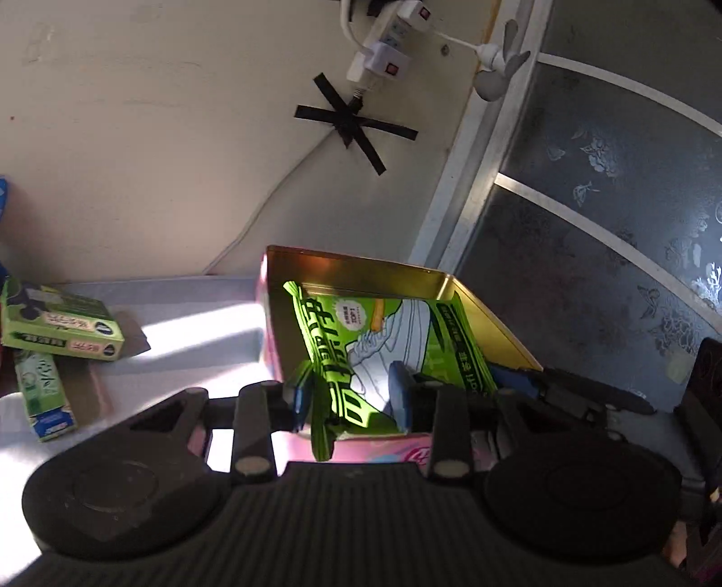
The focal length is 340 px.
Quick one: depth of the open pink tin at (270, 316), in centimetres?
28.5 cm

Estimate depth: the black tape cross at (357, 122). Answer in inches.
18.2 in

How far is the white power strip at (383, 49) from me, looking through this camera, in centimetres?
35.0 cm

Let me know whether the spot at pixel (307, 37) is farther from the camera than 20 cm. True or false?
true

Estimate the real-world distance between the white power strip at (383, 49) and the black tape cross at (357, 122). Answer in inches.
5.1 in

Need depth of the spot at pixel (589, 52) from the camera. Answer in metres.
0.384 m

